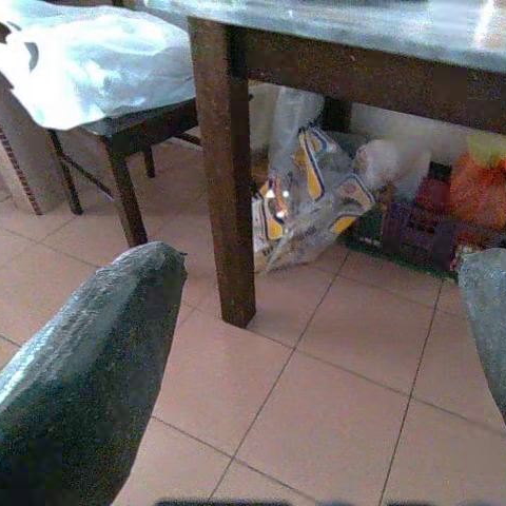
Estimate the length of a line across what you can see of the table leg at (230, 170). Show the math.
Real size ≈ 7.6 cm
Endpoints: (206, 173), (249, 169)
Size in the image = sqrt((249 - 206)^2 + (173 - 169)^2) = 43 px
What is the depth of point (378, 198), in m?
1.122
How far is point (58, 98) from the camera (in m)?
0.844
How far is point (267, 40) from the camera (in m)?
0.557
